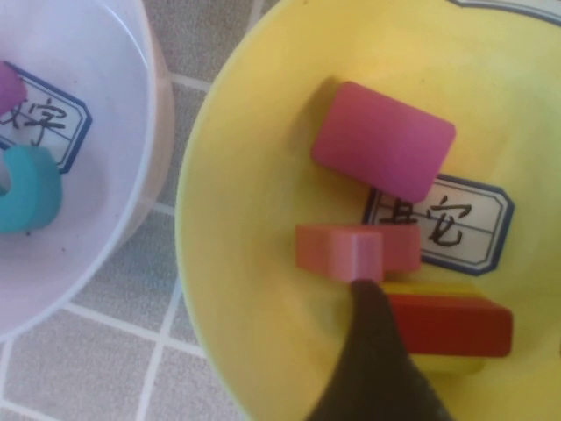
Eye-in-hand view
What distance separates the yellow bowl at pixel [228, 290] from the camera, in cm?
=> 12.9cm
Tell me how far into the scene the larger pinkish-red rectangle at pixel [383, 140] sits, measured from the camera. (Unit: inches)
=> 5.5in
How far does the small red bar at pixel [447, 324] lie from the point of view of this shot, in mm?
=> 122mm
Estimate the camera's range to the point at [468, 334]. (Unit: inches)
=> 4.8in
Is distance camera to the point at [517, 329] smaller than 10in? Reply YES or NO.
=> YES
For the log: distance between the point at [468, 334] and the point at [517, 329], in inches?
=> 1.3in
